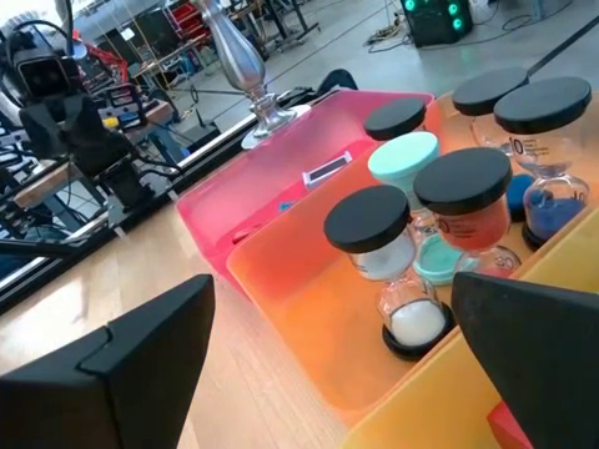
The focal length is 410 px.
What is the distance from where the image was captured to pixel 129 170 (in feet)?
2.217

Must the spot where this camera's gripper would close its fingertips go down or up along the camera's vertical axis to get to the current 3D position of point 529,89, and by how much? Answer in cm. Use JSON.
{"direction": "up", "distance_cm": 9.6}

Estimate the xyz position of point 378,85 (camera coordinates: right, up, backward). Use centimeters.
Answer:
(64.3, 113.0, -328.2)

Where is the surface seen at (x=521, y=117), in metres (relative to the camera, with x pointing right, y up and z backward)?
(0.116, 0.056, -0.211)

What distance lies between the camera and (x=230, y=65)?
22.66 inches

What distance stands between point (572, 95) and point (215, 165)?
23.86 inches

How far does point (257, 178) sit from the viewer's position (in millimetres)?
503

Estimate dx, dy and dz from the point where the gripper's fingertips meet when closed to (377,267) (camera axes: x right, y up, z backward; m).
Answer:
(0.029, -0.004, -0.097)

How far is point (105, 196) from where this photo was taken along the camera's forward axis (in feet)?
2.448

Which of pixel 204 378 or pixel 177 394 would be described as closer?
pixel 177 394

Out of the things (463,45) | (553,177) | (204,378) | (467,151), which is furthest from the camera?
(463,45)

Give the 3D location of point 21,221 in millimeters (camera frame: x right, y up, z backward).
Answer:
(-1375, 16, -1994)

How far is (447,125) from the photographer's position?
37.0 centimetres

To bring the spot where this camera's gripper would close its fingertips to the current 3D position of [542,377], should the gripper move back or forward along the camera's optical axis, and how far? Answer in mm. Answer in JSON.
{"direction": "back", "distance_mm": 35}

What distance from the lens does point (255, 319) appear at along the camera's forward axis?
0.350 metres

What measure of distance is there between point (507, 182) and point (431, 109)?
0.636 ft

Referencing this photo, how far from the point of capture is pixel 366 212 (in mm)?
209

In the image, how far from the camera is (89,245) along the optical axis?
688 mm

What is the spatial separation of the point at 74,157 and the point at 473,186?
0.605m

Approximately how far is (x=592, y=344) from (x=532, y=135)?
0.596 feet

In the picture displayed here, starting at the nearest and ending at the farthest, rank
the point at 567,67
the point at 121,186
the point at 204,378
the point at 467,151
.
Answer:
1. the point at 467,151
2. the point at 204,378
3. the point at 121,186
4. the point at 567,67

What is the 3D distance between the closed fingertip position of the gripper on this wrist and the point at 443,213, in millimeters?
104

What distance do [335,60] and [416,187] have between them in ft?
15.273

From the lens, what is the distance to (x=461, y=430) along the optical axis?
180 mm

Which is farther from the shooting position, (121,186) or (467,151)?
(121,186)

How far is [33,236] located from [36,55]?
1.880 metres

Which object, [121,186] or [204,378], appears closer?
[204,378]
